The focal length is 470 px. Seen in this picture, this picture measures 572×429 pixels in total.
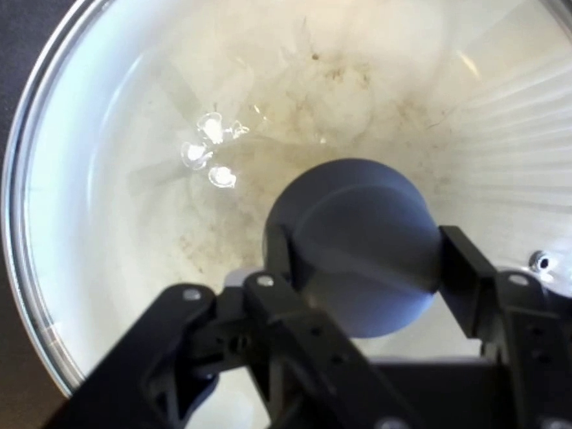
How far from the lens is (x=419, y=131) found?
269 millimetres

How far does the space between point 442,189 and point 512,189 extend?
3.6 cm

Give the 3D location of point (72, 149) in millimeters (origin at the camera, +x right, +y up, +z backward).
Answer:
(-102, 31, -225)

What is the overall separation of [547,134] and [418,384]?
0.19 m

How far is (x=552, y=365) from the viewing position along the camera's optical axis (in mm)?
87

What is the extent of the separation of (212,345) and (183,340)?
0.01m

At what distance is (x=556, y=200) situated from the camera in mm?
235

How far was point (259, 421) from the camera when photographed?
253 mm

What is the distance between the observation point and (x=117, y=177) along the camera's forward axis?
0.25 meters

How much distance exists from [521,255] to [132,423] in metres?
0.22

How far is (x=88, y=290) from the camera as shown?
24.5 centimetres

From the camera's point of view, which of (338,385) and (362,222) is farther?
(362,222)

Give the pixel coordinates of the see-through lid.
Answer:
(224,88)

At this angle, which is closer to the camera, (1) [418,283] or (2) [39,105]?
(1) [418,283]

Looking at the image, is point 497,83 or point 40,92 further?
point 497,83

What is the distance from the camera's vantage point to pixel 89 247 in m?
0.25

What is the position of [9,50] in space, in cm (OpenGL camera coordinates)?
(-14.2, 8.4, -24.2)

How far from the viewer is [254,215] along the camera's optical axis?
0.28 meters
